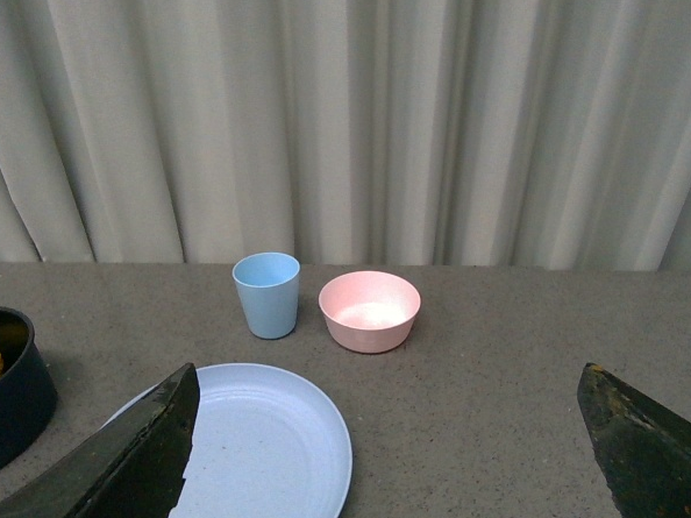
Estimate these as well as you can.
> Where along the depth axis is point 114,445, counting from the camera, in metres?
0.072
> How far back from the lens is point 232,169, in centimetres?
64.2
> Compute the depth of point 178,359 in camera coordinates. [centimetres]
52.2
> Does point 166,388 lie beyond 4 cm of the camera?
yes
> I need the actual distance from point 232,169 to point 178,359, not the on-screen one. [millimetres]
268
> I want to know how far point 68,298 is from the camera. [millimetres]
633
